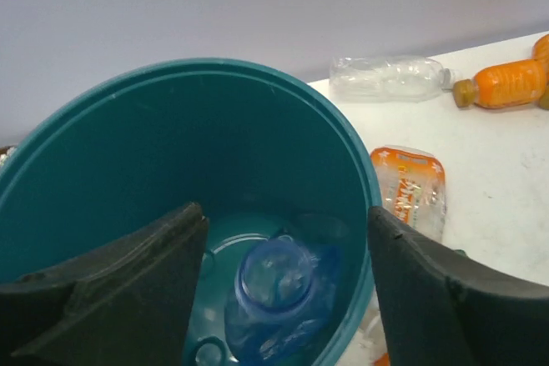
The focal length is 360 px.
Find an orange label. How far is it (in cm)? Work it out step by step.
Position in the image: (510, 82)
Opposite edges: (507, 64), (514, 105)
Span in pixels = √((514 - 507)² + (105 - 64)²) = 42 px
Physical span ≈ 6.2 cm
Distance from the camera = focal length · physical span / span in pixels = 360 · 6.2 / 42 = 53.1 cm
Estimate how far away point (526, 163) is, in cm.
51.4
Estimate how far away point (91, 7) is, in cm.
43.1
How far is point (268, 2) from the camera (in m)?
0.482
